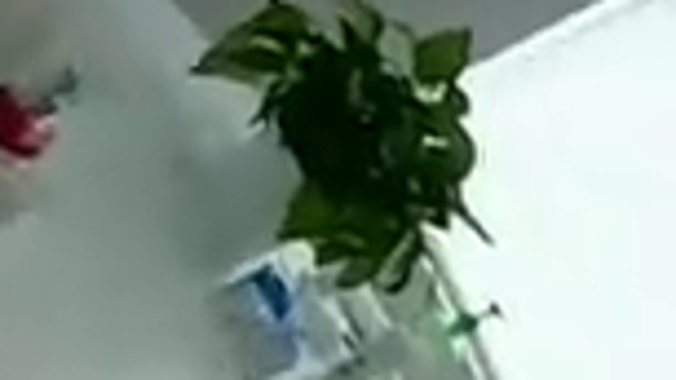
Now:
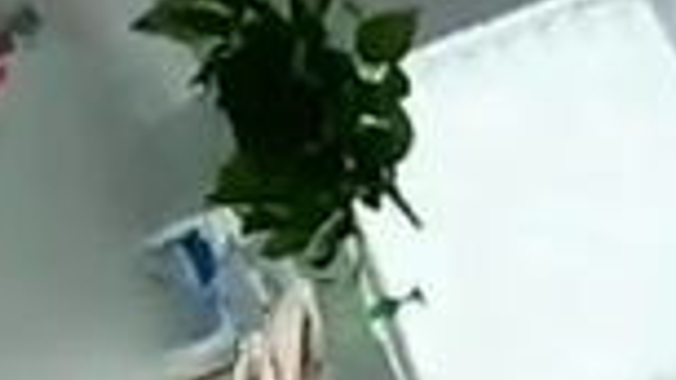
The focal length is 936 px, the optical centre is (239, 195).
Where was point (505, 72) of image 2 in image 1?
[568, 76]
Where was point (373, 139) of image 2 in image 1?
[435, 159]
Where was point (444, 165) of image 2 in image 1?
[509, 178]
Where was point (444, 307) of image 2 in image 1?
[522, 319]
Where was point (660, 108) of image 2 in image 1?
out of view
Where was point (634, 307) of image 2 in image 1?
out of view
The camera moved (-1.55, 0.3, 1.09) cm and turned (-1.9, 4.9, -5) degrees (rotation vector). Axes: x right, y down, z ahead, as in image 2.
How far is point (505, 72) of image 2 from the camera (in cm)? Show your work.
Same point in image 1: (568, 76)
Lens distortion: too large to triangulate
Estimated depth ≈ 253.8 cm
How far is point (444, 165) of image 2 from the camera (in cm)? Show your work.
Same point in image 1: (509, 178)
Lens distortion: too large to triangulate
Estimated depth ≈ 251.9 cm
